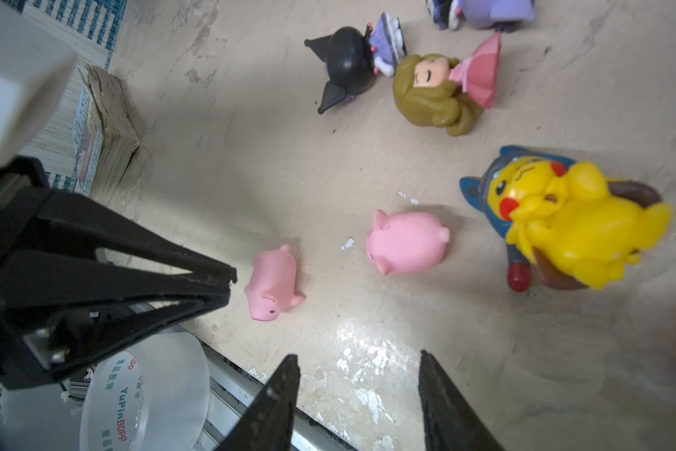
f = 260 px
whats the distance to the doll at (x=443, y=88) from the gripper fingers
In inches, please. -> about 4.9 inches
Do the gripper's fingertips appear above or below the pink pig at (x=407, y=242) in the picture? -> below
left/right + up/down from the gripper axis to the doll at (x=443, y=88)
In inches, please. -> 1.7 inches to the right, then 3.4 inches up
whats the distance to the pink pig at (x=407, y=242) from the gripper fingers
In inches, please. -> about 2.4 inches
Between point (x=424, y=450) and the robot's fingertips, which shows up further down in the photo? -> point (x=424, y=450)
